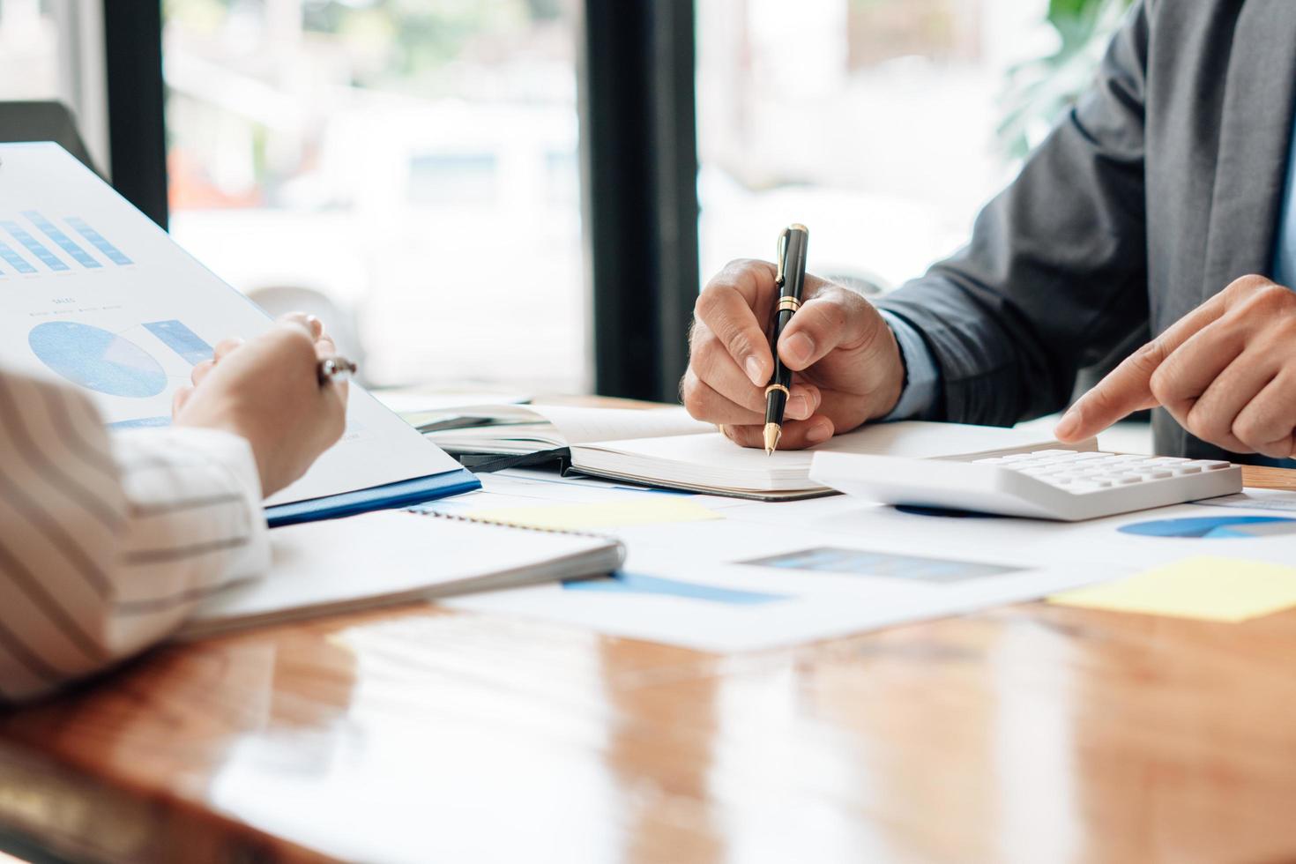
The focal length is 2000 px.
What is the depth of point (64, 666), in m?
0.575
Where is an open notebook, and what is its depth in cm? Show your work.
Pixel: (709, 452)
Edge pixels: (429, 436), (1092, 447)
Apparent span = sqrt((1092 - 429)^2 + (447 - 436)^2) = 663 px
True span: about 30.4 cm
Distance from the camera = focal length * true span / apparent span = 2000 * 30.4 / 663 = 91.7 cm
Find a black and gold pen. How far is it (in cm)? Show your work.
Pixel: (780, 319)
Edge pixels: (770, 453), (799, 223)
Apparent span = sqrt((799 - 770)^2 + (453 - 223)^2) = 232 px
True span: about 11.2 cm
Distance from the camera = focal length * true span / apparent span = 2000 * 11.2 / 232 = 96.6 cm
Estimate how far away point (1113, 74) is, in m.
1.220
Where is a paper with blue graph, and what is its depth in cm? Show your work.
Pixel: (758, 563)
Edge pixels: (427, 507), (1116, 574)
Apparent span = sqrt((1116 - 427)^2 + (574 - 507)^2) = 692 px
True span: about 23.8 cm
Distance from the camera = focal length * true span / apparent span = 2000 * 23.8 / 692 = 68.8 cm
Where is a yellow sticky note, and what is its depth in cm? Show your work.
Pixel: (601, 515)
Edge pixels: (472, 517), (723, 517)
Apparent span = 723 - 472 = 251 px
True span: about 10.0 cm
Distance from the camera = focal length * true span / apparent span = 2000 * 10.0 / 251 = 79.7 cm
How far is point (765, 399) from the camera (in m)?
0.922
